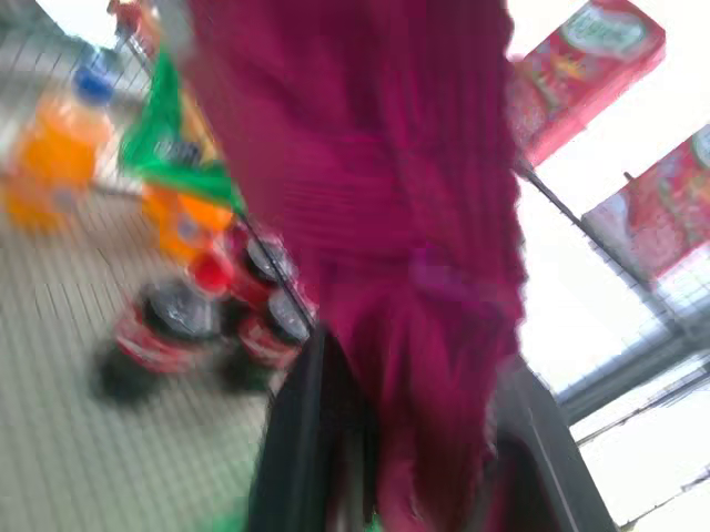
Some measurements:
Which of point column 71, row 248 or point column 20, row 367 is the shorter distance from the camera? point column 20, row 367
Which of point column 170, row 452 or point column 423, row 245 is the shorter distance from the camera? point column 423, row 245
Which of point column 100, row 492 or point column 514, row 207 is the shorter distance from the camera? point column 514, row 207
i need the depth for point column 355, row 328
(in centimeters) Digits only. 6.9
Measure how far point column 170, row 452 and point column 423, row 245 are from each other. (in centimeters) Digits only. 36.2
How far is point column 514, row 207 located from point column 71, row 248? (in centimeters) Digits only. 45.4
